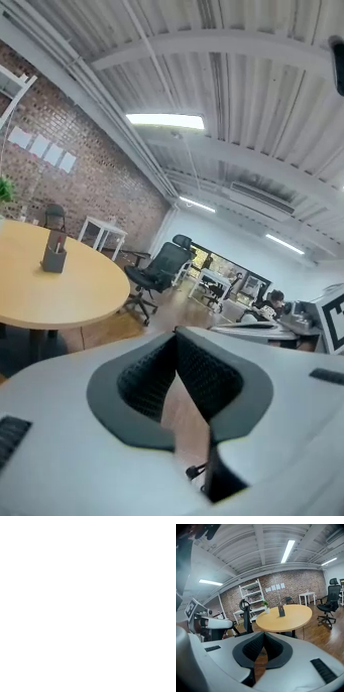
### Which of the pen holder at (281, 611) and the round table at (297, 617) is at the greater distance from the camera?
pen holder

### Estimate the camera's range to the spot at (222, 596). Give it in feet.
10.2

### Is the camera closer to the spot at (257, 573) than to the spot at (273, 564)?
no

### quick check: the spot at (226, 612) or the spot at (248, 567) closer to cam?
spot at (248, 567)

### Are the camera and the spot at (238, 607) separated by more than 20 ft?
no

### the depth at the spot at (304, 568)? Give it in feet.
6.3

